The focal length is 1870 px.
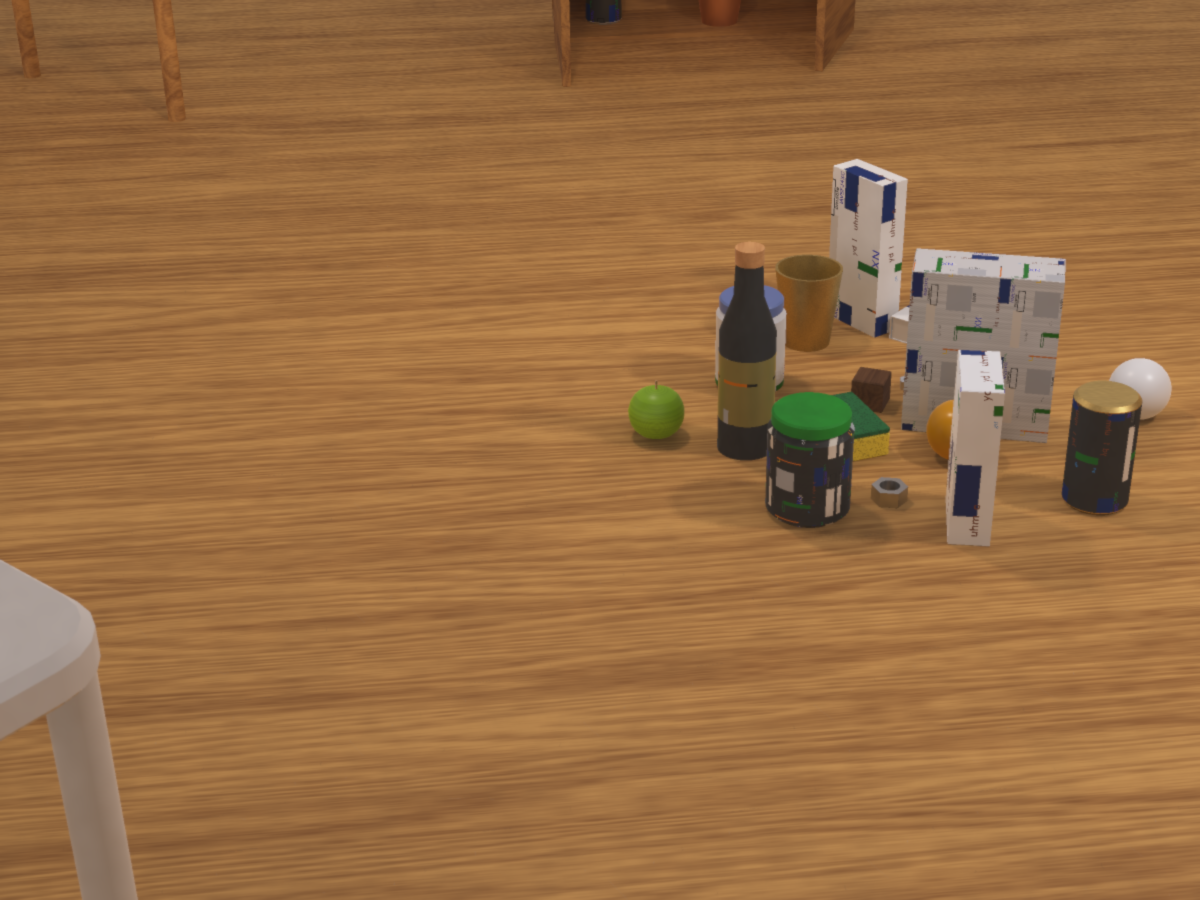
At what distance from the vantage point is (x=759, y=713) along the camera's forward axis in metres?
1.598

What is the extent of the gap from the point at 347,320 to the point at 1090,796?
3.811 feet

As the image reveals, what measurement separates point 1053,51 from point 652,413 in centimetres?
157.6

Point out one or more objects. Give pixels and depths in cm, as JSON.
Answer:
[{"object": "box", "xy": [974, 447], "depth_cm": 177.6}, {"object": "jar", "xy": [809, 459], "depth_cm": 181.8}]

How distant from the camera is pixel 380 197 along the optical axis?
267.5 cm

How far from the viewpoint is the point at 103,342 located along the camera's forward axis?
2266 millimetres

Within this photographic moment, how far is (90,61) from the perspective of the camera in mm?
3271

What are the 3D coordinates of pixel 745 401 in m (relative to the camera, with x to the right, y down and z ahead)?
(0.152, -0.051, 1.951)

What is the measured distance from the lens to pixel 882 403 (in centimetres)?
206.6

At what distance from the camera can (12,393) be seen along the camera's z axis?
215.0 cm

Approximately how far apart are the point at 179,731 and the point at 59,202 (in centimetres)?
130.8

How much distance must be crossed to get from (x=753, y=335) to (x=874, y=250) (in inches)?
13.52

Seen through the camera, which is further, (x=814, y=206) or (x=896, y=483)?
(x=814, y=206)

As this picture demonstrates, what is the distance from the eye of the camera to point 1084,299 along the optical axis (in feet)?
7.645

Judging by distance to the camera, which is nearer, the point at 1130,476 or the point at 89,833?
the point at 89,833

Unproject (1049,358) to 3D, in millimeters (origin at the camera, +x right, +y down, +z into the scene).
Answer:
(470, -96, 1960)

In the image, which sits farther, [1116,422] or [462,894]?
[1116,422]

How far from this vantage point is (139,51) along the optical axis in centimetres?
331.9
